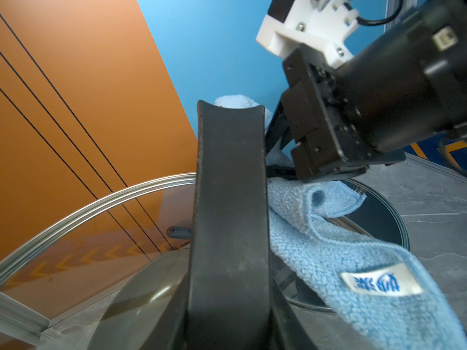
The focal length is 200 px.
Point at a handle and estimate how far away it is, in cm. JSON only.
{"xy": [179, 233], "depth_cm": 47.7}
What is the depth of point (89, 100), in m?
0.390
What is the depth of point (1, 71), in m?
0.333
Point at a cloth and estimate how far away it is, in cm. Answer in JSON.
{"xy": [334, 251], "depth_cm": 12.7}
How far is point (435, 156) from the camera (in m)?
0.580
